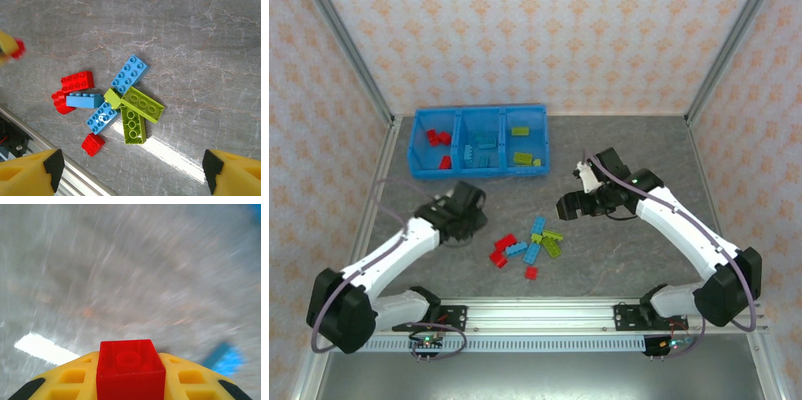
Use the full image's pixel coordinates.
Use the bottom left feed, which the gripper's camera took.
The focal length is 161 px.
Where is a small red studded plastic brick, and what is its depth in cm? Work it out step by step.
Pixel: (129, 367)
Edge pixels: (97, 369), (165, 369)
Size in the image = 165 - 97 = 68 px
Physical size ~ 2.7 cm
Distance = focal length * physical size / size in the image = 161 * 2.7 / 68 = 6.4 cm
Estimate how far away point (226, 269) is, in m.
0.223
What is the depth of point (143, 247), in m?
0.179
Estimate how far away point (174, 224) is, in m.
0.187
